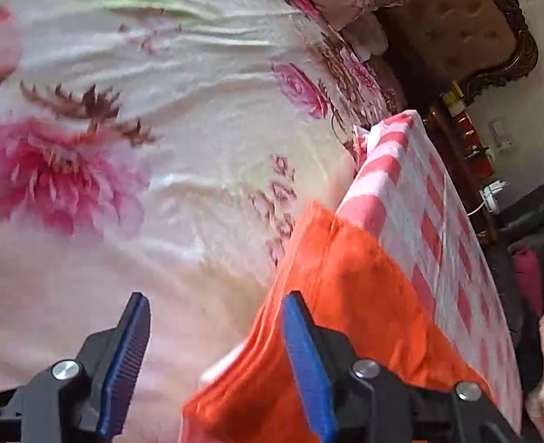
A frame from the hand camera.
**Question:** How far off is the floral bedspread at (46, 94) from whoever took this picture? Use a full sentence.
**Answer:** From the lens, the floral bedspread at (46, 94) is about 0.244m away.

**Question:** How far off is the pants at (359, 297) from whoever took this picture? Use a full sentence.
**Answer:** From the lens, the pants at (359, 297) is about 0.223m away.

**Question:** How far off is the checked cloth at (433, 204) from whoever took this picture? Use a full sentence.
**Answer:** From the lens, the checked cloth at (433, 204) is about 0.457m away.

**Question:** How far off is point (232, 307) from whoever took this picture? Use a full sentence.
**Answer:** From the lens, point (232, 307) is about 0.315m away.

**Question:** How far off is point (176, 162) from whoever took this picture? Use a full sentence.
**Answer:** From the lens, point (176, 162) is about 0.329m away.

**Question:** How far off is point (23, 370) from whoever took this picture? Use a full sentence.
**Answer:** From the lens, point (23, 370) is about 0.166m away.

